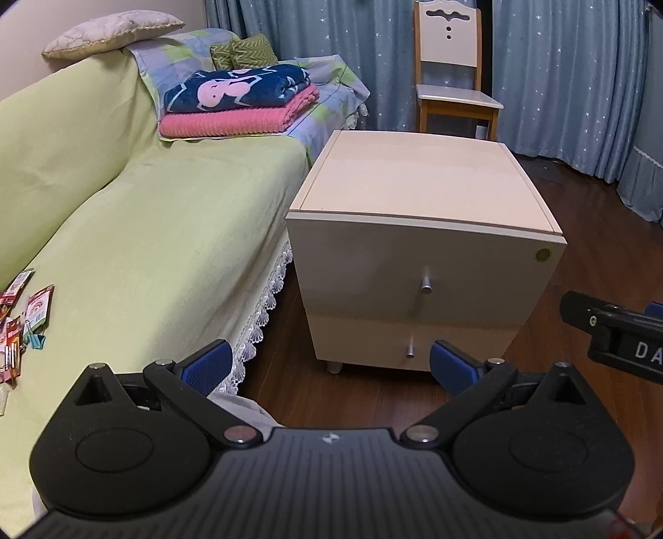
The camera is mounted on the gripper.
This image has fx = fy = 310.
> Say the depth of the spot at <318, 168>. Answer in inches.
20.1 in.
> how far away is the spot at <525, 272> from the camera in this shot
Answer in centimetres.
38.5 cm.
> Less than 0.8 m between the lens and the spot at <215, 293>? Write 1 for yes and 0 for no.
1
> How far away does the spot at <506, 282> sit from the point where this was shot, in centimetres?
40.3 cm.
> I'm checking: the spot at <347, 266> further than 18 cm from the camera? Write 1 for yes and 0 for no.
1
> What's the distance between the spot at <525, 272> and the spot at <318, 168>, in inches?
14.5 in.
